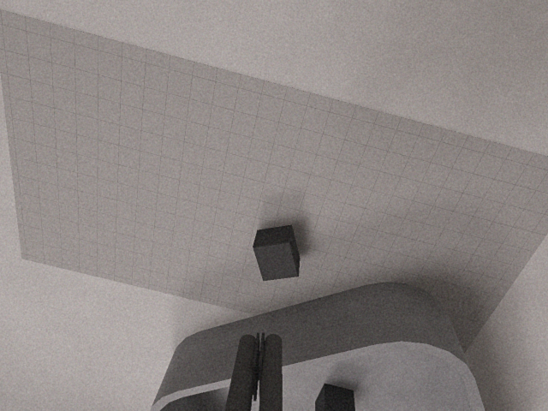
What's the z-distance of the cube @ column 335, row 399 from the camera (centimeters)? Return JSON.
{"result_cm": 36.8}
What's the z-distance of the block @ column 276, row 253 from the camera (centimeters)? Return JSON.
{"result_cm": 28.4}
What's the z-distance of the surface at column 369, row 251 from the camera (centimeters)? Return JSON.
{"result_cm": 30.6}
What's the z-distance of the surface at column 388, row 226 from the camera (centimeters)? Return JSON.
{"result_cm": 29.3}
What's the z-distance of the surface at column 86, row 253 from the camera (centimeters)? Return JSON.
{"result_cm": 33.6}
